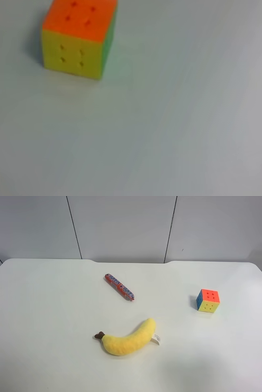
(1) Hey, which is nearer the camera, point (131, 51) or the cube at pixel (79, 31)?
Solution: the cube at pixel (79, 31)
(2) Let me know the depth of point (19, 180). Report lengths in centimeters.
Solution: around 37.7 centimeters
(3) In terms of distance to the camera, which is greater: point (13, 140) or point (32, 2)?
Solution: point (32, 2)
